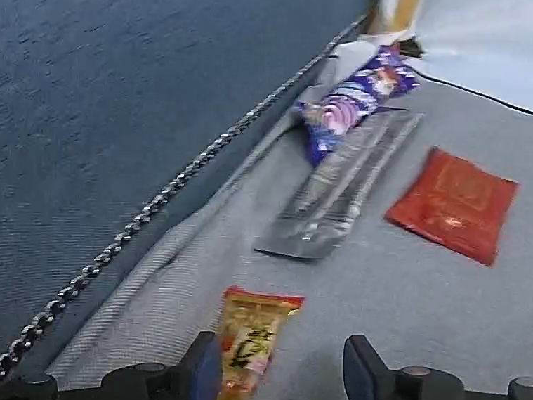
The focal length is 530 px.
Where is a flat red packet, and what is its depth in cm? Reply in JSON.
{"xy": [454, 205], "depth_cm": 26.2}
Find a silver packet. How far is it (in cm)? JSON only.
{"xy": [342, 188], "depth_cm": 25.9}
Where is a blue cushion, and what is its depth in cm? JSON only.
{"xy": [19, 68], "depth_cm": 11.2}
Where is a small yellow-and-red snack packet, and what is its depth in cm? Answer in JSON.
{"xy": [249, 361], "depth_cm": 17.4}
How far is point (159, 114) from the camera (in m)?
0.178
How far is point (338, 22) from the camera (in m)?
0.337
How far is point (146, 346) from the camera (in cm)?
17.2
